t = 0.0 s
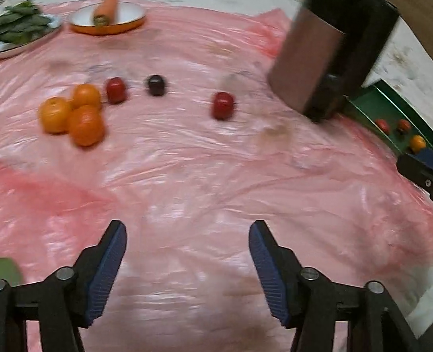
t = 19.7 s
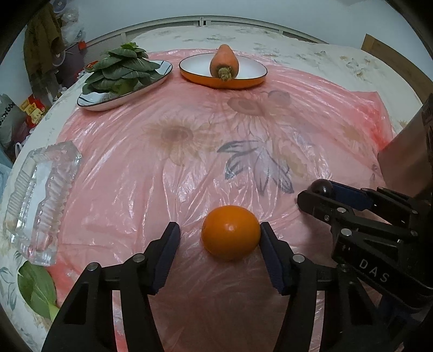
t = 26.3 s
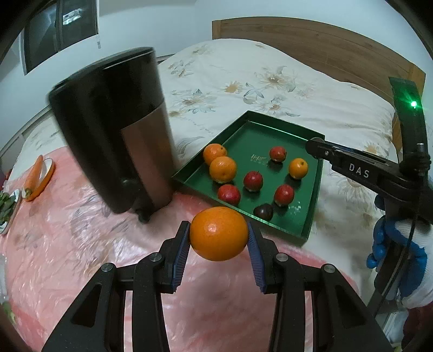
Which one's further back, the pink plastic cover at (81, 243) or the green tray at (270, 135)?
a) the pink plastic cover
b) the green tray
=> b
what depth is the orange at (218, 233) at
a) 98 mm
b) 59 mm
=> a
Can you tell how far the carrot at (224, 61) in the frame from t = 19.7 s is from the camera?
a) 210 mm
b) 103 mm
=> a
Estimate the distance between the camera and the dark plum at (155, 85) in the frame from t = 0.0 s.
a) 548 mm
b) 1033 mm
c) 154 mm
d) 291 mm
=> d
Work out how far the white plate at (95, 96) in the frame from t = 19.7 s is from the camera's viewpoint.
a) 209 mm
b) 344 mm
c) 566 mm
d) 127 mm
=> a
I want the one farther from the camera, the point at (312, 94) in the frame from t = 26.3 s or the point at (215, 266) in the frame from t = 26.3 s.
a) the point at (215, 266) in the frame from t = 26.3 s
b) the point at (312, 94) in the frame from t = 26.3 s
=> b
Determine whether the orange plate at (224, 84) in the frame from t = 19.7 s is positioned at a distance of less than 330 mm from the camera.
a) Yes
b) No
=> a
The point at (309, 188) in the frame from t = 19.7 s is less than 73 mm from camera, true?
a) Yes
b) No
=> b
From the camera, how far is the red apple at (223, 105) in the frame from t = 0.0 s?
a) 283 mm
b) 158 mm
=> a
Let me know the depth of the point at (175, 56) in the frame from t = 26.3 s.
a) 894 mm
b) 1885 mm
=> a
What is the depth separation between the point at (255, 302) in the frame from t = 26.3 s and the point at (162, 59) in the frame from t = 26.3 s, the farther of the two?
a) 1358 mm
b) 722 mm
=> a
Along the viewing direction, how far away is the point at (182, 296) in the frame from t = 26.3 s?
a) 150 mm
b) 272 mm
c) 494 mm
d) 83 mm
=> a
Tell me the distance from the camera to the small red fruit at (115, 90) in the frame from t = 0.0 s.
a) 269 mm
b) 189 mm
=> a
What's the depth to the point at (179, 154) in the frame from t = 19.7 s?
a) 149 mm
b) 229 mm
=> a
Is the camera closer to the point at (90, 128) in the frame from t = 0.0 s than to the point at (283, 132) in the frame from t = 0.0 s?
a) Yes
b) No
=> a
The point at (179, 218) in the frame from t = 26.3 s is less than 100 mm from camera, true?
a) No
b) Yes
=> a
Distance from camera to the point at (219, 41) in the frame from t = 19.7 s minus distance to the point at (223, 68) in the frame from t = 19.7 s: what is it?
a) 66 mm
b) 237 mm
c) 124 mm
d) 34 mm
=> b
